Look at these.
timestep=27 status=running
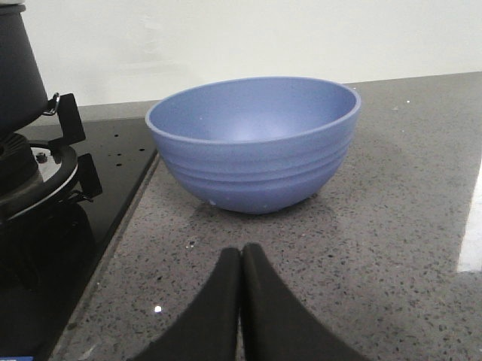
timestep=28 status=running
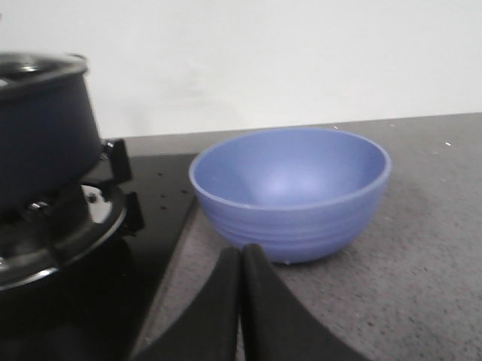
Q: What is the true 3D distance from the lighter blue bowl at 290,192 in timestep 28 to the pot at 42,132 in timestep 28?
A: approx 21.0 centimetres
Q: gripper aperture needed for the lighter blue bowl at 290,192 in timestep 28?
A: Maybe 11.9 centimetres.
